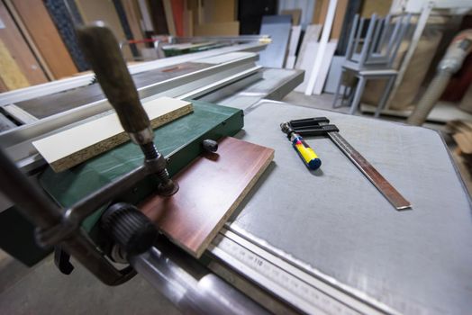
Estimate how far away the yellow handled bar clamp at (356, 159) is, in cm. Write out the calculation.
Opposite edges: (284, 123), (411, 208)
Physical size ≈ 47.4 cm
Size in the image = √((411 − 284)² + (208 − 123)²) = 153 px
Focal length ≈ 190 px
Distance = focal length × physical size / size in the image = 190 × 47.4 / 153 = 58.9 cm
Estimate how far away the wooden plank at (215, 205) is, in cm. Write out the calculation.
Opposite edges: (251, 142), (175, 243)
Physical size ≈ 29.1 cm
Size in the image = √((251 − 175)² + (243 − 142)²) = 126 px
Distance = focal length × physical size / size in the image = 190 × 29.1 / 126 = 43.9 cm
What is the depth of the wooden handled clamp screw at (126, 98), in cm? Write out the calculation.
Opposite edges: (90, 23), (161, 193)
Physical size ≈ 26.1 cm
Size in the image = √((161 − 90)² + (193 − 23)²) = 184 px
Distance = focal length × physical size / size in the image = 190 × 26.1 / 184 = 27.0 cm
